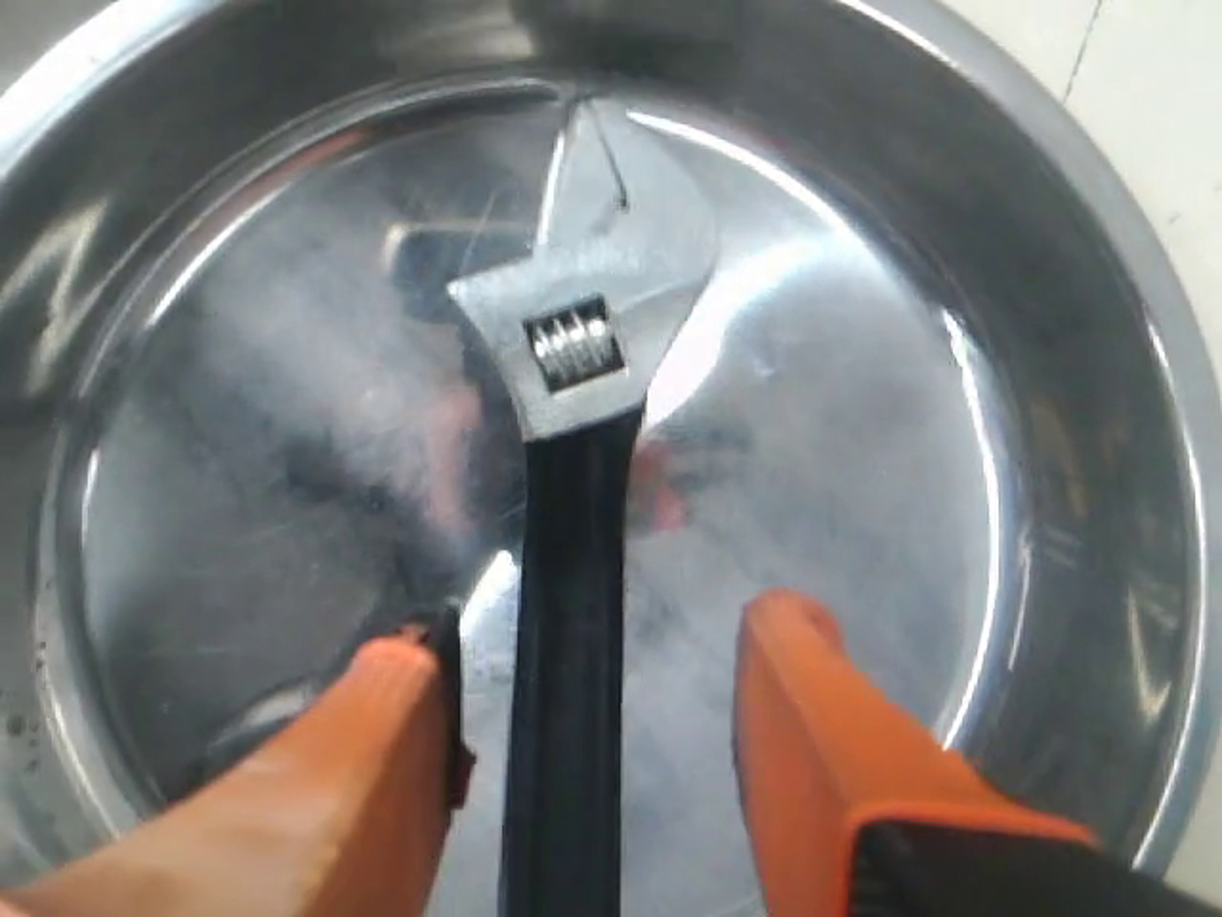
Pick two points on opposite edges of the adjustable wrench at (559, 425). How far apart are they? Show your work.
True size ≈ 13.1 cm
Opposite edges: (507, 769), (608, 102)
Size in pixels = √((608 - 507)² + (769 - 102)²) = 675 px
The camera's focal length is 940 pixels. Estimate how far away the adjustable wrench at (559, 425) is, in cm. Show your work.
Depth = focal length · true size / size in pixels = 940 · 13.1 / 675 = 18.2 cm
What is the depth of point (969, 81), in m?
0.15
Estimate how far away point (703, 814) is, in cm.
20.1
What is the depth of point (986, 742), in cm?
19.6
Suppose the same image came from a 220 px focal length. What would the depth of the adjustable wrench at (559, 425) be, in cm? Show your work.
Depth = focal length · true size / size in pixels = 220 · 13.1 / 675 = 4.3 cm
